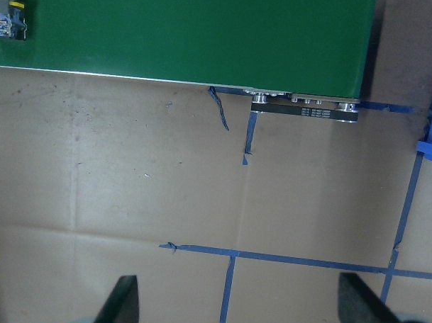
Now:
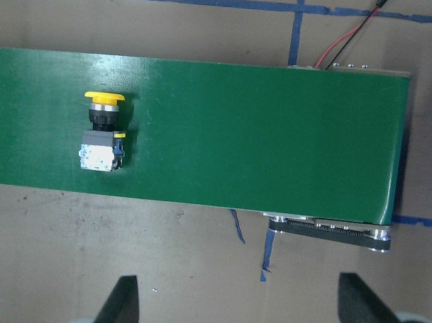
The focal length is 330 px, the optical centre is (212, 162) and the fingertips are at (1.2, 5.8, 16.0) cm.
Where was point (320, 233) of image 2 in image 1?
[296, 110]
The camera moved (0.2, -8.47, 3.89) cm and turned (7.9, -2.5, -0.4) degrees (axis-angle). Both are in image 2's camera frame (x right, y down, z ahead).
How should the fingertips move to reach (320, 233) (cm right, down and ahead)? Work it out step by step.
Match in image 1: (296, 110)
Lens distortion: small
Corrected for the turn = (296, 110) rotated by (-7.9, 2.5, 0.4) degrees = (311, 156)
Shift in y = 156 - 233 = -77 px
Pixels from centre = 156 - 162 = -6 px
Depth = (focal length * move down - pixels from centre * move ahead) / shift = (330 * (-8.47) - (-6) * 3.89) / (-77) = (-2795.1 - (-23.34)) / (-77) = -2771.76 / (-77) = 36.0 cm
Right of the camera = (x - centre x) * depth / focal length = (320 - 212) * 36.0 / 330 = 11.8 cm
Down from the camera = (y - centre y) * depth / focal length = (233 - 162) * 36.0 / 330 = 7.7 cm
Offset = (right, down, depth) - fingertips = (11.8, 7.7, 36.0) - (1.2, 5.8, 16.0) = (10.6, 1.9, 20.0) cm
Between the fingers? no
